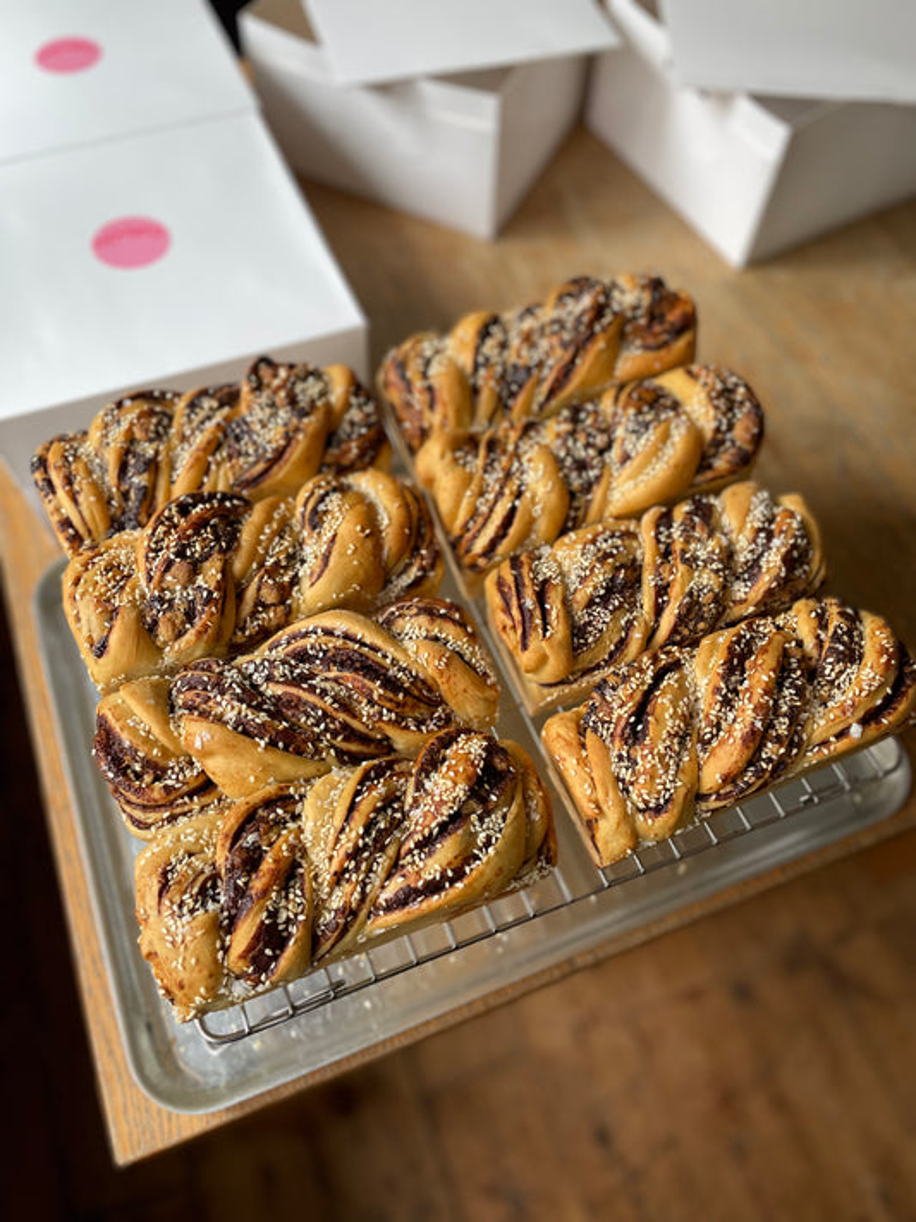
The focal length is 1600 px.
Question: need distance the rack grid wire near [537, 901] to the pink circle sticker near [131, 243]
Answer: 45.9cm

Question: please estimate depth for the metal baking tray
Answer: 78.9cm

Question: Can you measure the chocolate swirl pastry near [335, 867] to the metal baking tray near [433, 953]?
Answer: 8.9cm

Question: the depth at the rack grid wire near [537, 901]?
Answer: 84.0cm

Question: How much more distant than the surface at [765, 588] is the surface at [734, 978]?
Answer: 39.3cm

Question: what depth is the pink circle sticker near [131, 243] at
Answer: 96.3cm

